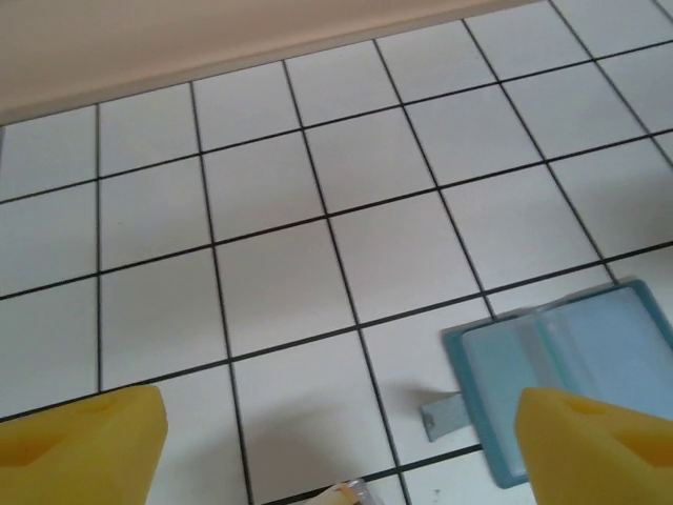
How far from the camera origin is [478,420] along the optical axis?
10.88 inches

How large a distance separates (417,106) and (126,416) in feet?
1.26

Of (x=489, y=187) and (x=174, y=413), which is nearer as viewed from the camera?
(x=174, y=413)

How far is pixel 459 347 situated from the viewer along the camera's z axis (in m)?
0.30

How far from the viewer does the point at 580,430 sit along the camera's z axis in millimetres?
70

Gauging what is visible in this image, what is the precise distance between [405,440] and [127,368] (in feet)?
0.69

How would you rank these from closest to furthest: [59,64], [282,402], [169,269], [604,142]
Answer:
1. [282,402]
2. [169,269]
3. [604,142]
4. [59,64]

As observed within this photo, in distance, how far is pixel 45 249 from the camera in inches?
14.22

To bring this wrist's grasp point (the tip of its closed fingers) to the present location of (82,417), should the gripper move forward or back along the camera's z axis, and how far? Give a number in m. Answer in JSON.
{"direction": "back", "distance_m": 0.019}

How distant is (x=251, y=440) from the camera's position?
28.6 cm

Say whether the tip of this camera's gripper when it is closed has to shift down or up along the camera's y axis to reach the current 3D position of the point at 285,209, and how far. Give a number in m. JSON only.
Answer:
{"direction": "up", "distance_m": 0.073}

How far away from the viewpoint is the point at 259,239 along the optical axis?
35.1 centimetres

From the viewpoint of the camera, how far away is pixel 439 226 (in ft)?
1.13

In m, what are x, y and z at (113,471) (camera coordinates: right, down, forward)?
(-0.040, 0.039, 0.074)

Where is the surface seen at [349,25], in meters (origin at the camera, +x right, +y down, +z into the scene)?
(0.016, -0.250, 0.451)

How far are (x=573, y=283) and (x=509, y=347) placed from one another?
7.8cm

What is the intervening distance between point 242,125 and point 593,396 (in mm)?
367

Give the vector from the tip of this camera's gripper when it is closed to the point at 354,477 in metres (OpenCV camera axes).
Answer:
(0.012, 0.112, 0.179)

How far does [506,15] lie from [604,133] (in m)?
0.17

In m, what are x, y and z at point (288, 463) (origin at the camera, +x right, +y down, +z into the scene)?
(-0.031, 0.140, 0.279)

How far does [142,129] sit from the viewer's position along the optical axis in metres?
0.41

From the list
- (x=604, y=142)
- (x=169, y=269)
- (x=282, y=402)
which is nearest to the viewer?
(x=282, y=402)

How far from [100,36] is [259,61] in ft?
0.51

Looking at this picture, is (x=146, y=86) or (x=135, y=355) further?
(x=146, y=86)

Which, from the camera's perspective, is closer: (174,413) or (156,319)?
(174,413)

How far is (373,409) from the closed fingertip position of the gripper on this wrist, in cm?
21.1

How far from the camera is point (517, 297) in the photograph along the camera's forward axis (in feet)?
1.04
